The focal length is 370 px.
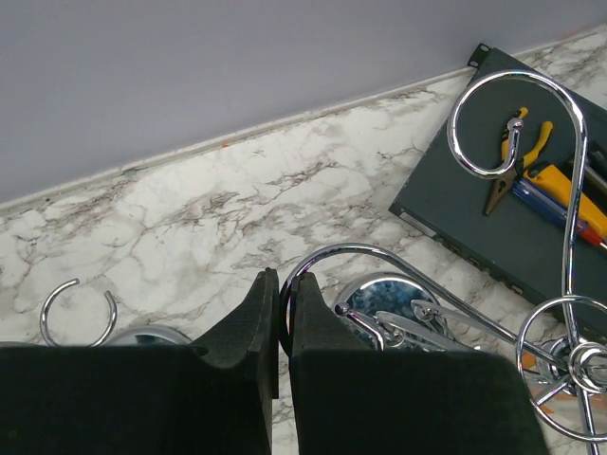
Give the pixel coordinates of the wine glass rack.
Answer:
(375,295)

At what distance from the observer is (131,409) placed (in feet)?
0.100

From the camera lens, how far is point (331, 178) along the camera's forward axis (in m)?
0.516

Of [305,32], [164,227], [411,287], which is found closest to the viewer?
[305,32]

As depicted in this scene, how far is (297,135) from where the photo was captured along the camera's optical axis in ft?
1.742

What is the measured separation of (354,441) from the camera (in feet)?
0.095

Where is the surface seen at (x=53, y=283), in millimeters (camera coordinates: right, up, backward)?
(-318, -65, -462)

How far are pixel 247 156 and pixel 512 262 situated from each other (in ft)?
1.215

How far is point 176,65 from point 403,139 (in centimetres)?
31.7

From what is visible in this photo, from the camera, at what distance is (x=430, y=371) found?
32 mm

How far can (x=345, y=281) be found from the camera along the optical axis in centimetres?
48.1

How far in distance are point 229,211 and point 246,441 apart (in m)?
0.444

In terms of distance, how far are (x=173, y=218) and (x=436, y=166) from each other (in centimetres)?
35.2

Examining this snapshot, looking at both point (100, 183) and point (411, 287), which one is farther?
point (100, 183)

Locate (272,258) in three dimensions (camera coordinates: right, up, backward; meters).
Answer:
(-0.044, -0.034, -0.484)

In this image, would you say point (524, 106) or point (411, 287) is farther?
point (524, 106)

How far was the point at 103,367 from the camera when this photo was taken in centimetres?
3.3

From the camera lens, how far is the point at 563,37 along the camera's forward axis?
0.596m
